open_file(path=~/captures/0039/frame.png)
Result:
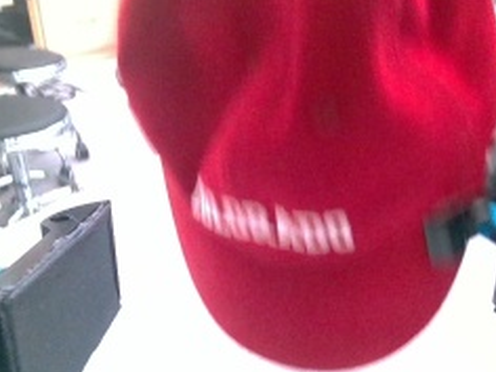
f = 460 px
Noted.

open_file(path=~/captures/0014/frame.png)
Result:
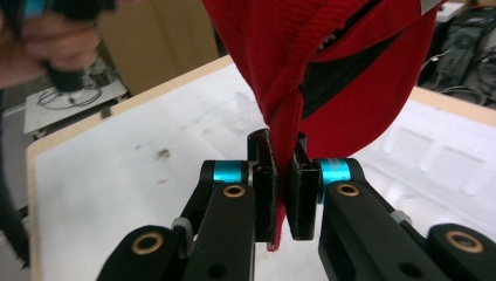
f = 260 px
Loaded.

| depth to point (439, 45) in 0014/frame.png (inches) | 55 |
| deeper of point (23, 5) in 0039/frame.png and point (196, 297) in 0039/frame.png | point (23, 5) in 0039/frame.png |
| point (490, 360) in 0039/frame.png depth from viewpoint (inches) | 13 |
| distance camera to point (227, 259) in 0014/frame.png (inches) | 2 |
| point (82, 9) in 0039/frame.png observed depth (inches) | 108 |
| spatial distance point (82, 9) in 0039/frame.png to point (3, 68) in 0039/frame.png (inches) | 55 |
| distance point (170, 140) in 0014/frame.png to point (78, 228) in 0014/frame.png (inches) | 6 |
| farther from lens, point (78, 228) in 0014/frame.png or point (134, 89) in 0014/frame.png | point (134, 89) in 0014/frame.png |
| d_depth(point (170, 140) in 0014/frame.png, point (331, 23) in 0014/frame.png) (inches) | 13 |
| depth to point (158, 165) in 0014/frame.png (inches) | 14 |
